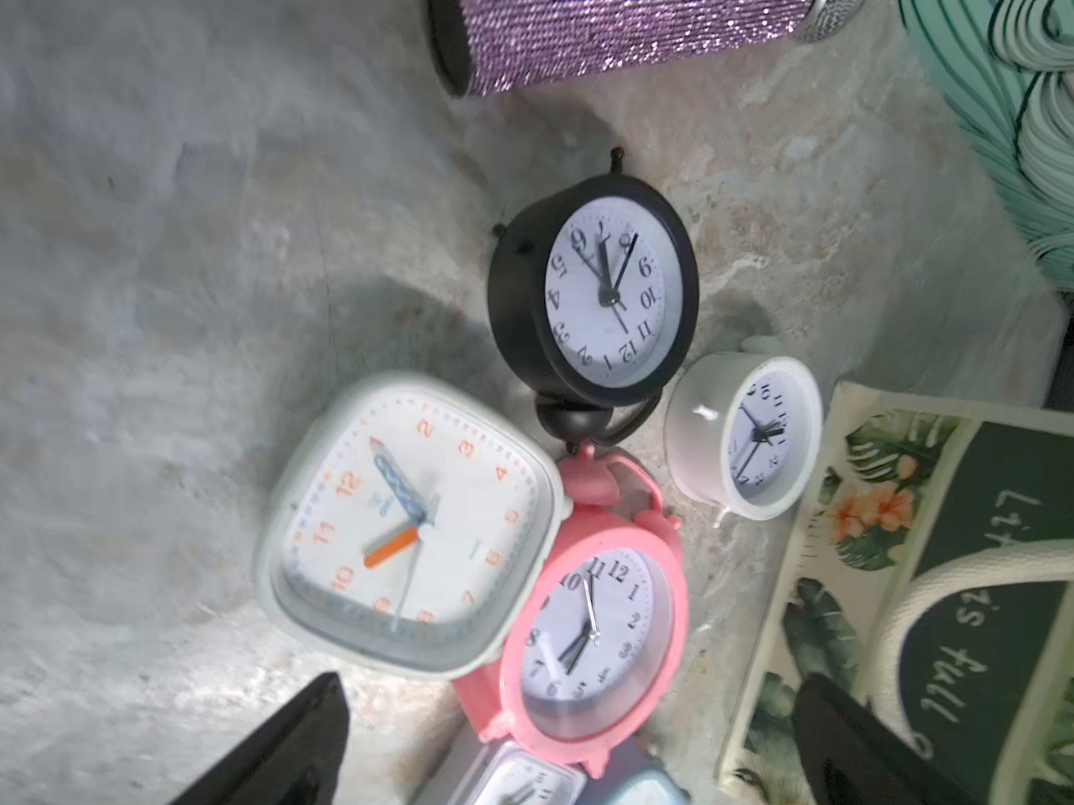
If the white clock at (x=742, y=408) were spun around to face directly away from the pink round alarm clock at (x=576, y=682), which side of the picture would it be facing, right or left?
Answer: right
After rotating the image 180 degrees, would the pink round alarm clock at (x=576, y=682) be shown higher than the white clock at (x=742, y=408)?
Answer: yes
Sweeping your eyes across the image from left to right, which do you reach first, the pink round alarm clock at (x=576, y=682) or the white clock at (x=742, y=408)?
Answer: the pink round alarm clock
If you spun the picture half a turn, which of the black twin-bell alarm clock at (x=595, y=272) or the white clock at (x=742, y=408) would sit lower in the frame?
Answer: the black twin-bell alarm clock
